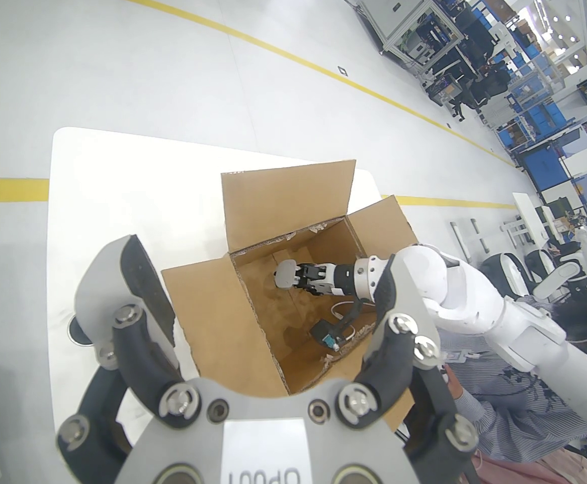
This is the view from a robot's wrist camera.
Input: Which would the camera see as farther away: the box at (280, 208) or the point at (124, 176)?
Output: The point at (124, 176) is deeper.
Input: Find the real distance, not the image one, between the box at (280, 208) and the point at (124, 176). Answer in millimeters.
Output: ~339 mm
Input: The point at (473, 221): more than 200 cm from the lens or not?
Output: Yes.
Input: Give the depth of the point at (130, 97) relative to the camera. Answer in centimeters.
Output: Depth: 120.1 cm.
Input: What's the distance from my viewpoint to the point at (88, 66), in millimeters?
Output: It's about 1115 mm away.
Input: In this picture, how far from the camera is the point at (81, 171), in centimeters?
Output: The point at (81, 171) sits about 41.8 cm away.
